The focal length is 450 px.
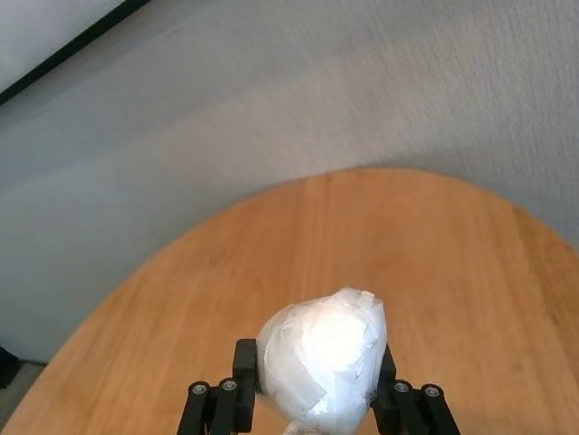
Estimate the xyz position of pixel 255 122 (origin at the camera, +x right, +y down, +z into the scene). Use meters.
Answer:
(-0.037, -0.104, 0.494)

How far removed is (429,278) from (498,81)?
0.570 ft

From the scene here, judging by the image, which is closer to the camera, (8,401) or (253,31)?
(253,31)

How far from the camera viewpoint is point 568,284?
27.1 centimetres

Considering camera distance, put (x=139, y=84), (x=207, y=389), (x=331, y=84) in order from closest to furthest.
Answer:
(x=207, y=389)
(x=331, y=84)
(x=139, y=84)

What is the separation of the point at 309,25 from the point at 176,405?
0.345 metres

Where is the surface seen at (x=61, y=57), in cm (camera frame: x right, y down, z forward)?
(-24.6, -17.3, 48.1)

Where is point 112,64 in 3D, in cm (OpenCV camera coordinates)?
(-20.0, -17.2, 50.4)

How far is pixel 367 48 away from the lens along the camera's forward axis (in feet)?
1.268

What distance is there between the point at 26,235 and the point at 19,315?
77.4 cm

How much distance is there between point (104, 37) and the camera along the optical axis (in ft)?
1.572

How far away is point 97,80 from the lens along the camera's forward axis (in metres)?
0.531

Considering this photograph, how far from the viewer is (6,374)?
214.4 centimetres

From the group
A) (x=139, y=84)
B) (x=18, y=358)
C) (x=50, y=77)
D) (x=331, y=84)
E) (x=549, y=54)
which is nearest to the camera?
(x=549, y=54)

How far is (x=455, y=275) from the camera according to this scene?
0.320m

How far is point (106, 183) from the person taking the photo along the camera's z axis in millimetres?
695

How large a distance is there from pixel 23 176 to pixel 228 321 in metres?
0.573

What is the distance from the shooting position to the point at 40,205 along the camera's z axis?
2.733ft

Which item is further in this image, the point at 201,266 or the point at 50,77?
the point at 50,77

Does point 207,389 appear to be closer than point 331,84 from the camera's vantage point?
Yes

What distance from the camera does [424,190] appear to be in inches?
15.88

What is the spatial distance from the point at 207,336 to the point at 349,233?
16.6 cm

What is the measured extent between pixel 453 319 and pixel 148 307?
0.347 m
